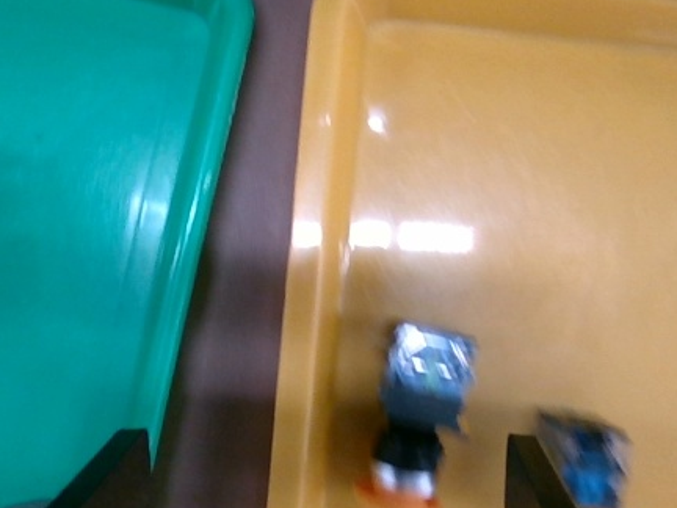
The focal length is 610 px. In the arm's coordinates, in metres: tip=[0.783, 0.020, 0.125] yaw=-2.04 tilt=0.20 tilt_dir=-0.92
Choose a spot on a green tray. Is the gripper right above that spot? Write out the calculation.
Green tray: at (65, 52)
Going straight down, the gripper lands at: (326, 382)
Gap right in the picture ≈ -0.118 m
Gap up in the picture ≈ 0.149 m
Picture right, in the arm's axes = (cos(yaw), sin(yaw)) = (cos(-2.04), sin(-2.04)) = (-0.452, -0.892)
Picture up, in the arm's axes = (-sin(yaw), cos(yaw)) = (0.892, -0.452)
Move = gap right × picture right + gap up × picture up = -0.118 × (-0.452, -0.892) + 0.149 × (0.892, -0.452) = (0.186, 0.038) m
Goal = tip + move = (0.783, 0.020) + (0.186, 0.038) = (0.969, 0.058) m
Length of the move = √(0.186² + 0.038²) = 0.190 m
Lined up (within 0.02 m)? 0.190 ≥ 0.02, so no
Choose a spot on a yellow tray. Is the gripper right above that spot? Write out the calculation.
Yellow tray: at (597, 170)
Going straight down, the gripper lands at: (326, 382)
Gap right in the picture ≈ 0.131 m
Gap up in the picture ≈ 0.096 m
Picture right, in the arm's axes = (cos(yaw), sin(yaw)) = (cos(-2.04), sin(-2.04)) = (-0.452, -0.892)
Picture up, in the arm's axes = (-sin(yaw), cos(yaw)) = (0.892, -0.452)
Move = gap right × picture right + gap up × picture up = 0.131 × (-0.452, -0.892) + 0.096 × (0.892, -0.452) = (0.026, -0.160) m
Goal = tip + move = (0.783, 0.020) + (0.026, -0.160) = (0.809, -0.140) m
Length of the move = √(0.026² + (-0.160)²) = 0.162 m
Lined up (within 0.02 m)? 0.162 ≥ 0.02, so no
